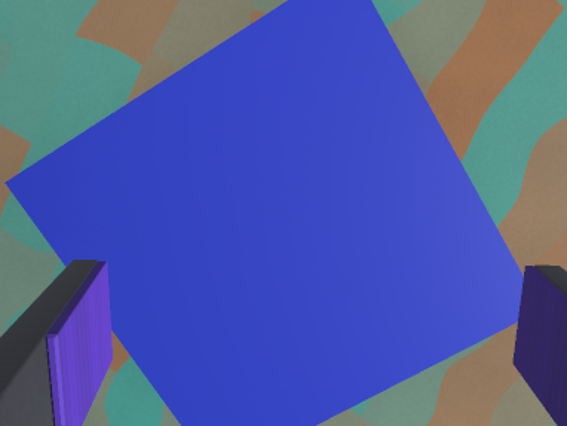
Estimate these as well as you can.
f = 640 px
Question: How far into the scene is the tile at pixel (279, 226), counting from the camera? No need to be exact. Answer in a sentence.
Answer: The tile at pixel (279, 226) lies at roughly 16 cm from the camera.

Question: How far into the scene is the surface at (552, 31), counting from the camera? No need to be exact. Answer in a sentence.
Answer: The surface at (552, 31) lies at roughly 15 cm from the camera.

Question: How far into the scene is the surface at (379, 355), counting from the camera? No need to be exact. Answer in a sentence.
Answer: The surface at (379, 355) lies at roughly 17 cm from the camera.

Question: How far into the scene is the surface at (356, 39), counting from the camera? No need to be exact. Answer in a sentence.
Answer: The surface at (356, 39) lies at roughly 15 cm from the camera.

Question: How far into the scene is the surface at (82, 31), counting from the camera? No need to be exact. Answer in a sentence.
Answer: The surface at (82, 31) lies at roughly 15 cm from the camera.

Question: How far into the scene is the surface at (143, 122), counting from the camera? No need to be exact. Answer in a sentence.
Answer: The surface at (143, 122) lies at roughly 16 cm from the camera.

